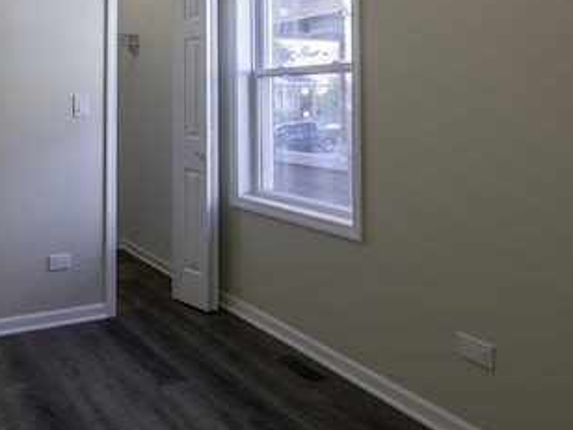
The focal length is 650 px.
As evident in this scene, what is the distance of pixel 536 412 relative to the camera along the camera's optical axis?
226cm

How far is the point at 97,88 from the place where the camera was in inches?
146

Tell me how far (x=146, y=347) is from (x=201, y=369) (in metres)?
0.43

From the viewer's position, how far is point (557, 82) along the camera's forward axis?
2.12 metres

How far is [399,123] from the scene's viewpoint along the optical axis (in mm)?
2717

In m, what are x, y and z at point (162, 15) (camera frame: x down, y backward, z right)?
(-1.49, -4.70, -0.93)

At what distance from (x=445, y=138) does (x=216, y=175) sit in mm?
1733

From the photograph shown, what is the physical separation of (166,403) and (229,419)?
12.3 inches

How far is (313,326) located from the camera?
3309mm

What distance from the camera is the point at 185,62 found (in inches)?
156

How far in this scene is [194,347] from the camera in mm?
3412

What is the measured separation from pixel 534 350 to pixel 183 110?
254cm

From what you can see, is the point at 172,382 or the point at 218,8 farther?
the point at 218,8

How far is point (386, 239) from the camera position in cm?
282

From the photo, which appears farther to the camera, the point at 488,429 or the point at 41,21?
the point at 41,21

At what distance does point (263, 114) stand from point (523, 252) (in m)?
1.92

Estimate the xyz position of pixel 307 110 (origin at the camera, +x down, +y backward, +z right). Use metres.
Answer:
(-0.55, -3.41, 0.11)

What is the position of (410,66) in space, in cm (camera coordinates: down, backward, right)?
(-60, -264, 49)

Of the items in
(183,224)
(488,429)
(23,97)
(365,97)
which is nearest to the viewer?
(488,429)

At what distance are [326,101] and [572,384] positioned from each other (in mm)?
1698

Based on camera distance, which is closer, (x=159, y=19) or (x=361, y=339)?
(x=361, y=339)

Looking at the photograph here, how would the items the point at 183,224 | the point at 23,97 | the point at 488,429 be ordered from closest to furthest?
the point at 488,429
the point at 23,97
the point at 183,224

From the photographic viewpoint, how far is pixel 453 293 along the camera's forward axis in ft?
8.35
